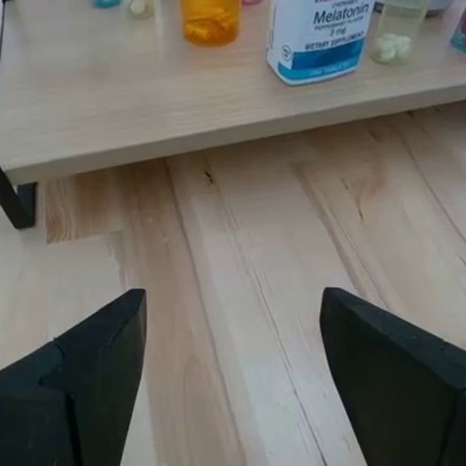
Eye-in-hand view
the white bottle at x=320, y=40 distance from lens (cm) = 22.3
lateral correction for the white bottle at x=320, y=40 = right
